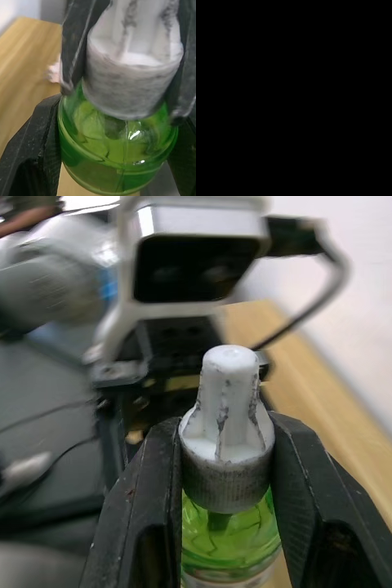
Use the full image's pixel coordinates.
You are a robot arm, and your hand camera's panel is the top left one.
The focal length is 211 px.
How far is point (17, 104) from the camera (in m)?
0.307
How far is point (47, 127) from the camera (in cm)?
6.6
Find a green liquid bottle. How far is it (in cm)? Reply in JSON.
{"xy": [118, 156], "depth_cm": 6.3}
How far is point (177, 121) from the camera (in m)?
0.060
